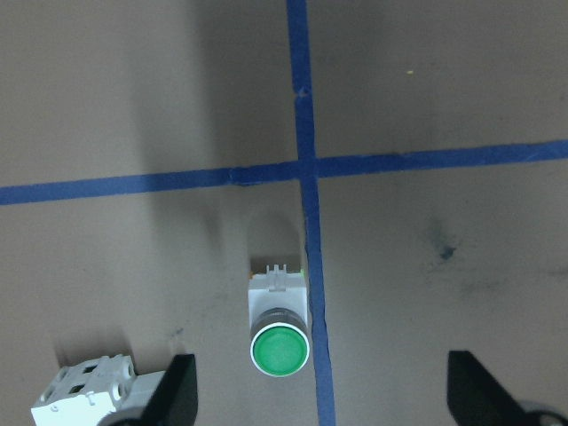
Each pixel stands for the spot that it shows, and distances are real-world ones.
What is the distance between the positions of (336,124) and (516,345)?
0.597 ft

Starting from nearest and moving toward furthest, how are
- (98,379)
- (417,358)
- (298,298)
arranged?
1. (298,298)
2. (98,379)
3. (417,358)

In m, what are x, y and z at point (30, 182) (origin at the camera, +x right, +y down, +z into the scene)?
(-0.139, -0.015, 0.220)

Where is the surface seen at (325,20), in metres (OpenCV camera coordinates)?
(0.018, -0.097, 0.209)

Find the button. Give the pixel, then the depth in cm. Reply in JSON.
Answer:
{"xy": [280, 328], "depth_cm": 18.0}

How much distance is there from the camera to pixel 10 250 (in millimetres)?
228

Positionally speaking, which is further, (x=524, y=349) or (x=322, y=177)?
(x=524, y=349)

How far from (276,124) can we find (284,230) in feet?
0.194

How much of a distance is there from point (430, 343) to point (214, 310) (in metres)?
0.135

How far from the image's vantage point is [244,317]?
0.245 metres

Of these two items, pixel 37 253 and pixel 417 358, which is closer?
pixel 37 253

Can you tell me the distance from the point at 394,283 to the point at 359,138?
0.089 metres

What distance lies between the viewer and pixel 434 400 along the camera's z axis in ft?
0.873

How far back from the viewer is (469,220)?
238 millimetres

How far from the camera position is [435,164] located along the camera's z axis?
22.9 cm

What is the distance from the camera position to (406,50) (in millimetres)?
214

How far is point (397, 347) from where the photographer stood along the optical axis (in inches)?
10.05

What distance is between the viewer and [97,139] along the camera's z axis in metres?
0.216
